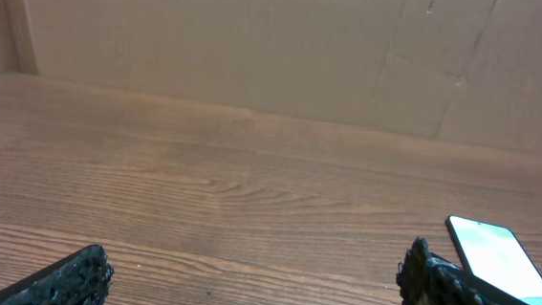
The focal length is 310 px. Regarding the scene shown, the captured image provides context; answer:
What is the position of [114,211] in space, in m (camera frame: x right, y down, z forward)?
(-0.168, 0.064, 0.328)

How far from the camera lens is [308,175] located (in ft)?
1.460

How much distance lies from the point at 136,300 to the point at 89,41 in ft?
1.770

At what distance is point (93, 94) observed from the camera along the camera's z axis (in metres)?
0.581

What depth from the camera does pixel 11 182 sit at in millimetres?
343

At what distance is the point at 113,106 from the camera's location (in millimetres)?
548

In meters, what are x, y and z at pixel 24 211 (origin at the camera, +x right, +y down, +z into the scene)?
(-0.254, 0.061, 0.309)

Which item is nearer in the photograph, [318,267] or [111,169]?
[318,267]

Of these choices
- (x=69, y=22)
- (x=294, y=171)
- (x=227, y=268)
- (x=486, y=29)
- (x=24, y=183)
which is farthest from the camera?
(x=69, y=22)

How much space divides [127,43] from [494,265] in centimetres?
66.1

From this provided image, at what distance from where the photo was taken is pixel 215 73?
23.69 inches

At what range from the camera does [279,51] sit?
0.573 meters

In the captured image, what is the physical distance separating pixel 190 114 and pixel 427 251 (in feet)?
1.715

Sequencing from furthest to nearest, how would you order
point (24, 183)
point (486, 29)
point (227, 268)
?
point (486, 29) → point (24, 183) → point (227, 268)

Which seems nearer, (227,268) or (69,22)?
(227,268)

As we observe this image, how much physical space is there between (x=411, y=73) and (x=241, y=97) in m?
0.322

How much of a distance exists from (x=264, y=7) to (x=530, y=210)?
51.5 cm

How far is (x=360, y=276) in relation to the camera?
0.303 m

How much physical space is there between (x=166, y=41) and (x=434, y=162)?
52.8cm

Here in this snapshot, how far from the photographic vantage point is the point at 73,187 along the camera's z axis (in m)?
0.349

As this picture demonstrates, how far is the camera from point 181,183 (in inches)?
15.23

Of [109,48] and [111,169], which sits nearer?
[111,169]

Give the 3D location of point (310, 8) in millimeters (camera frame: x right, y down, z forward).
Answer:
(67, -248, 534)
